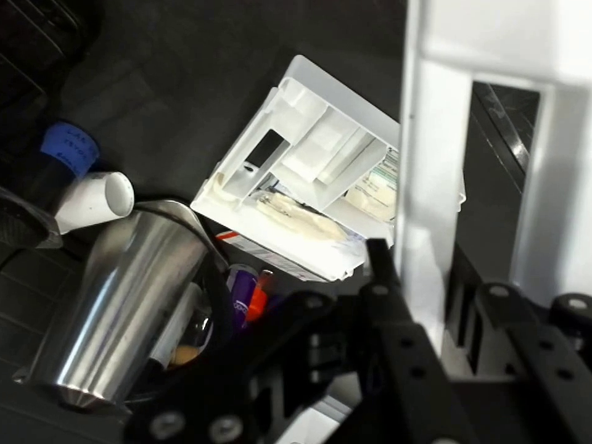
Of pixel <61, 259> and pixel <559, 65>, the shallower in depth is pixel <559, 65>.
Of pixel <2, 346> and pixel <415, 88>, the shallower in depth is pixel <415, 88>.
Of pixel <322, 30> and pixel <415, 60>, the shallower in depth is pixel <415, 60>.
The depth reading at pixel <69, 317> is 520 mm.
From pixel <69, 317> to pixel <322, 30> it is 405 mm.
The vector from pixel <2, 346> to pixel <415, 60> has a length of 646 mm.
